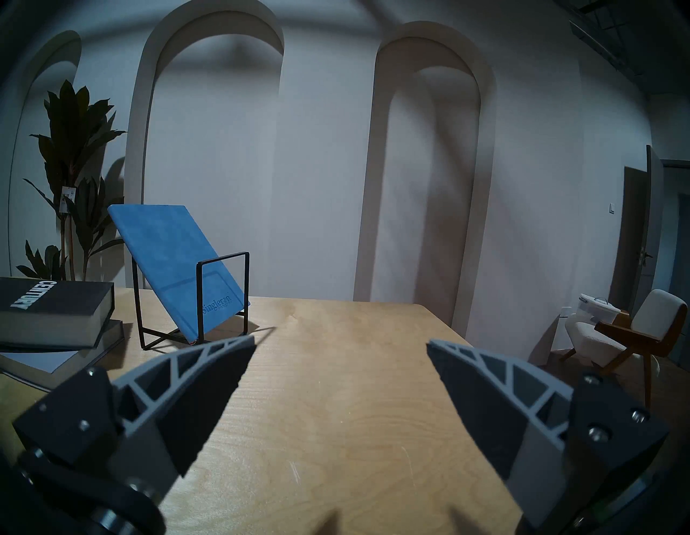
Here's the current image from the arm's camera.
> Is it the point at (452,175) or the point at (171,129) that's farther from the camera? Answer in a sentence.
Ranking the point at (452,175) and the point at (171,129) by depth, the farther comes out as the point at (452,175).
> camera to the point at (391,228) distance pls
Tell me briefly.
The camera depth at the point at (391,228) is 1.68m.
> Relative to the point at (191,504), how far back does the point at (429,18) sit? Answer in a sentence.
How much farther the point at (429,18) is than the point at (191,504) from the camera: 1.13m.
> distance camera the point at (203,36)
Answer in a sentence.
From where the picture was taken, the point at (203,36) is about 1.29m away.
> What is the direct line distance between the point at (452,175) and the point at (171,129)? Answer in a sentence.
distance from the point at (452,175) to the point at (171,129) is roughly 1.76m
